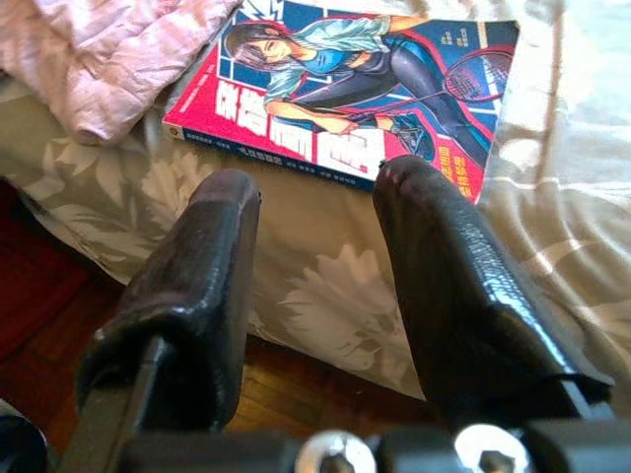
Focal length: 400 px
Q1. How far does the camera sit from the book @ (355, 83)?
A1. 11in.

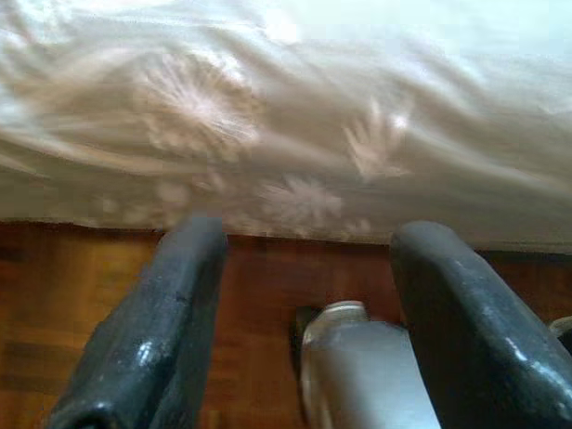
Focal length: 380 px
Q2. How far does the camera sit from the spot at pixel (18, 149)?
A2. 11in.

